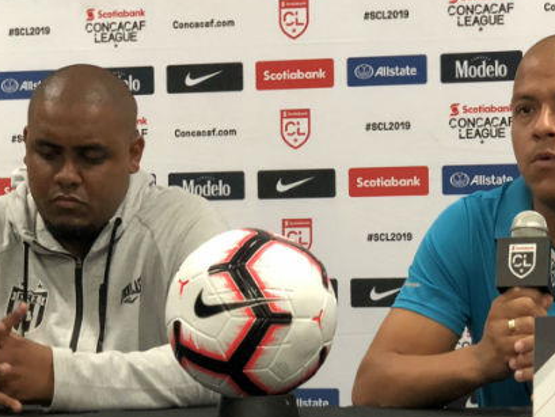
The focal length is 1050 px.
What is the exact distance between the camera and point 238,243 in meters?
1.41

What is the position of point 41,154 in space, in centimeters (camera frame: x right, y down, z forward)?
(-47, -11, 211)

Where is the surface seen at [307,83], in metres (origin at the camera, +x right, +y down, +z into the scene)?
(0.10, -0.40, 3.37)

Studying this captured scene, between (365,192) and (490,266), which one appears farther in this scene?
(365,192)

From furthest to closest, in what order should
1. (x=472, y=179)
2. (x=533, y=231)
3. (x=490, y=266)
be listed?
(x=472, y=179) → (x=490, y=266) → (x=533, y=231)

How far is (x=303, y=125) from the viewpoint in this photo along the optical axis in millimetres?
3375

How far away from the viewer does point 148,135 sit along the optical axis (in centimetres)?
350

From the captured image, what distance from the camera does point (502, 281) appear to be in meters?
1.44

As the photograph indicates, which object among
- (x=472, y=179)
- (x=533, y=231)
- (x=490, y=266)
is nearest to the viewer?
(x=533, y=231)

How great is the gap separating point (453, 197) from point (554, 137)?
4.49 feet

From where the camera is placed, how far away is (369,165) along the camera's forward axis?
131 inches

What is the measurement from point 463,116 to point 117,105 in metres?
1.43

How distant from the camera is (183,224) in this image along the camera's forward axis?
7.19 feet

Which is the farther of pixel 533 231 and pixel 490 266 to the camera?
pixel 490 266

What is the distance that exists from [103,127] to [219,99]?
1343 millimetres

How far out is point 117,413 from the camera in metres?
1.66

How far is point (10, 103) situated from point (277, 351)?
8.12 feet

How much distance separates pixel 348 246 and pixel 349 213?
0.10 metres

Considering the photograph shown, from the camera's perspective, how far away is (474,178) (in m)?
3.24

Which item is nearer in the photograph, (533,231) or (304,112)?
(533,231)

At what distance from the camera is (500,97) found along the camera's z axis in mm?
3231

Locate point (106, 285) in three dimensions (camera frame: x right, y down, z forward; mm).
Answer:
(-344, 156, 2150)

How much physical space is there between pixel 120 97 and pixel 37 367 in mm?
680
